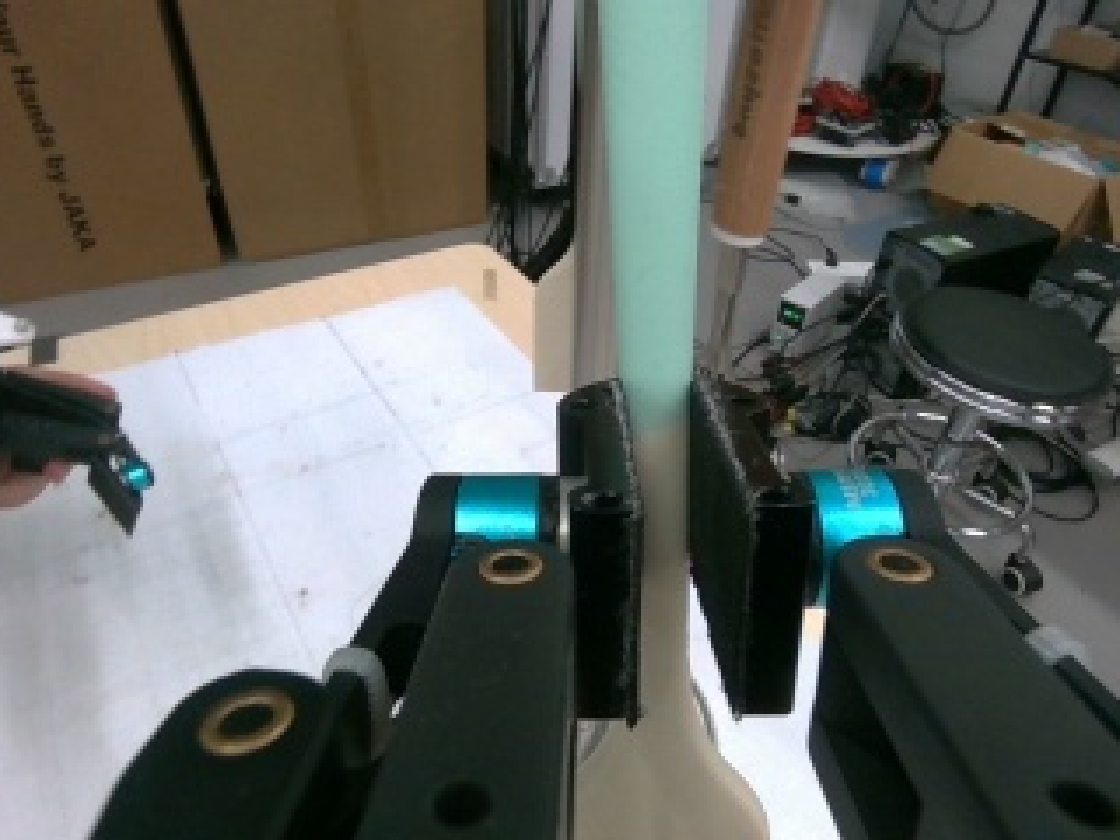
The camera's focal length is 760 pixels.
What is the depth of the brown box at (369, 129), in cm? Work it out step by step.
Physical size ~ 73.5 cm
Endpoints: (208, 129), (484, 129)
Apparent size = 484 - 208 = 276 px
Depth = focal length * physical size / apparent size = 760 * 73.5 / 276 = 202.4 cm
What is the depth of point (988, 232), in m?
1.65
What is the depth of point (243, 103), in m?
1.85
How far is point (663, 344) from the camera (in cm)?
9.3
